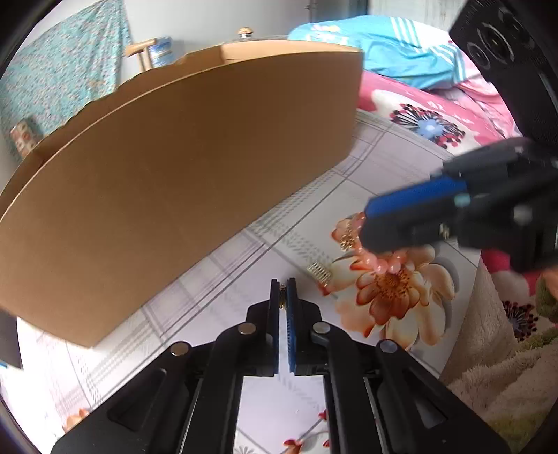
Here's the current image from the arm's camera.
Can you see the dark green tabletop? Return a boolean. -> false
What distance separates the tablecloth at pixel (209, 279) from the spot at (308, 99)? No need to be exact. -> My estimate is 13 cm.
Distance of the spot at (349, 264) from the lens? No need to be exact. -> The spot at (349, 264) sits about 14 cm away.
